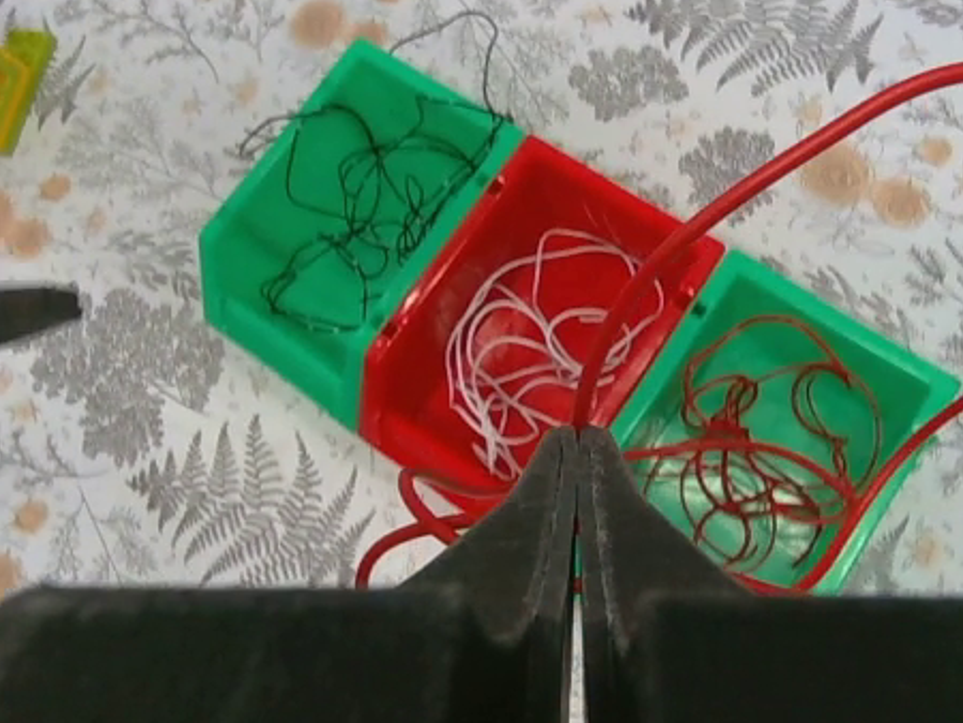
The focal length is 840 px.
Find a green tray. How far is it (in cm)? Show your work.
Pixel: (255, 234)
Edges: (261, 358), (425, 78)
Span in the image = √((425 − 261)² + (358 − 78)²) = 324 px
True span ≈ 17.9 cm
Distance from the camera = focal length × true span / span in the image = 840 × 17.9 / 324 = 46.4 cm
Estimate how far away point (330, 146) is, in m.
0.477
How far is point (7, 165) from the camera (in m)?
0.578
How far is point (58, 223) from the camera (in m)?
0.557
